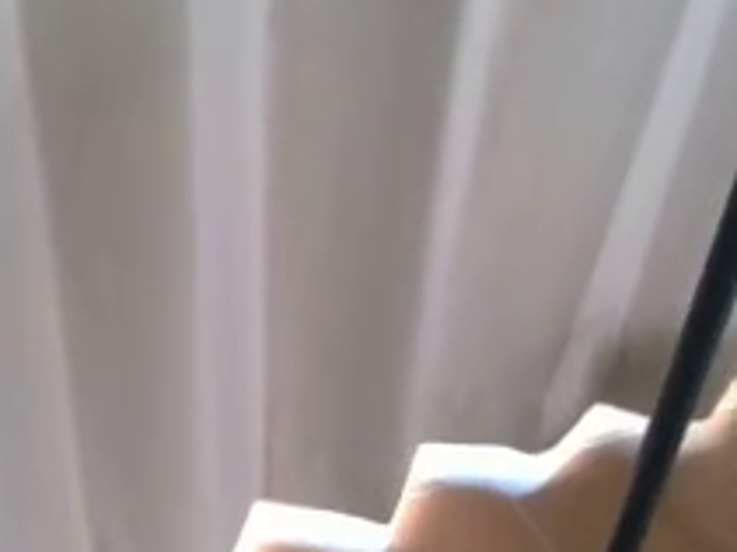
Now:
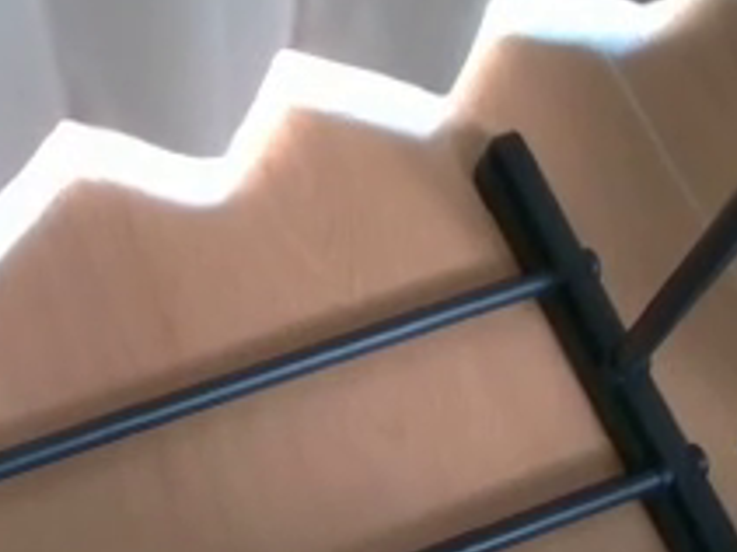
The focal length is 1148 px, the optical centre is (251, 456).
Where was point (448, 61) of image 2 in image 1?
[387, 497]
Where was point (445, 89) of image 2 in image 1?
[386, 519]
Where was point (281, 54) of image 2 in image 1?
[256, 503]
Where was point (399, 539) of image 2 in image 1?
out of view
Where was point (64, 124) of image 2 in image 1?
out of view
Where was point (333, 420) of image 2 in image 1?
out of view
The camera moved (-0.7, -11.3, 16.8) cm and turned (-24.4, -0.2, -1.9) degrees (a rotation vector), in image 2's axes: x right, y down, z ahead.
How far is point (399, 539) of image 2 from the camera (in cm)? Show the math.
Same point in image 1: out of view, so can't triangulate
Estimated depth ≈ 78.6 cm
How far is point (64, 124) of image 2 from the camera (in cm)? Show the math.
Same point in image 1: out of view, so can't triangulate
Estimated depth ≈ 85.9 cm
